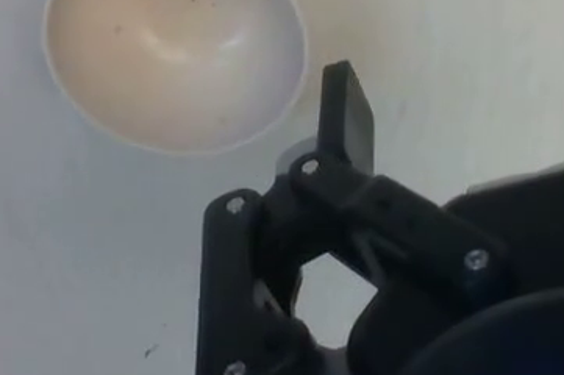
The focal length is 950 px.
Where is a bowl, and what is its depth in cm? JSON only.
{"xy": [177, 42], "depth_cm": 48.6}
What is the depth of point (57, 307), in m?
0.601
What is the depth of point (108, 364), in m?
0.634
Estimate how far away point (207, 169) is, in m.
0.544
